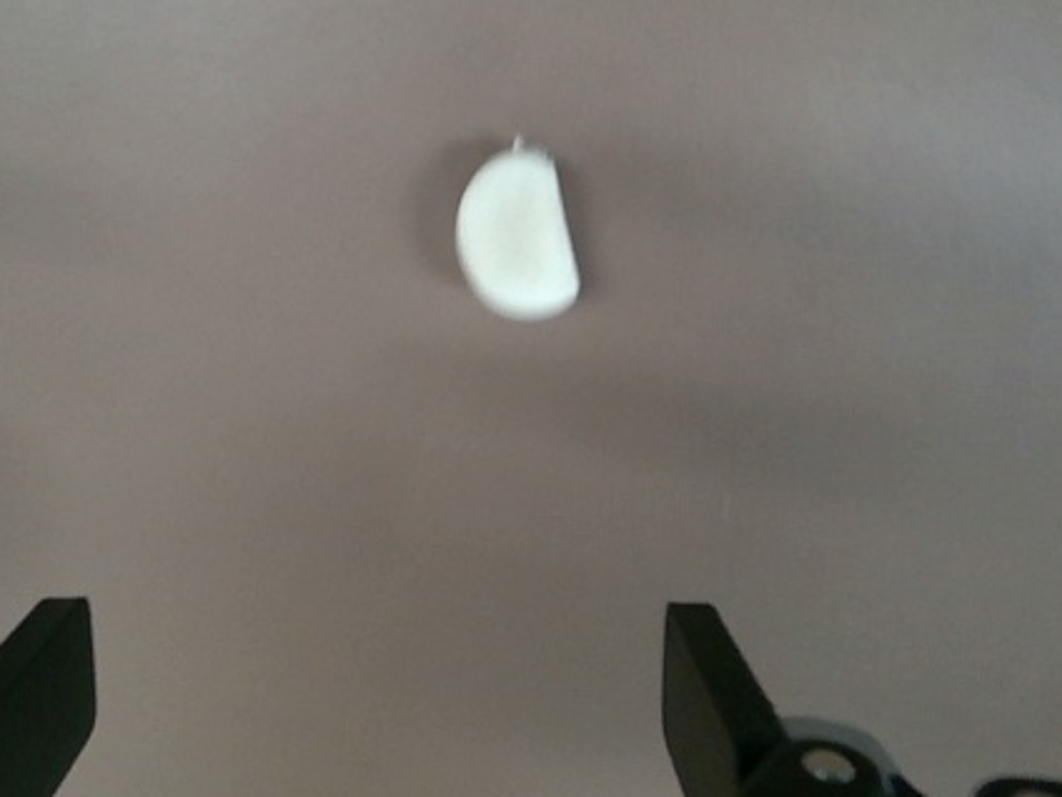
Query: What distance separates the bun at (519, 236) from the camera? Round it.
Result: That's 37 centimeters.
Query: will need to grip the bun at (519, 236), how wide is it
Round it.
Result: That'd be about 4 centimeters.
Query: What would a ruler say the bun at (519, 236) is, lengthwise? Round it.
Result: 6 centimeters, roughly.
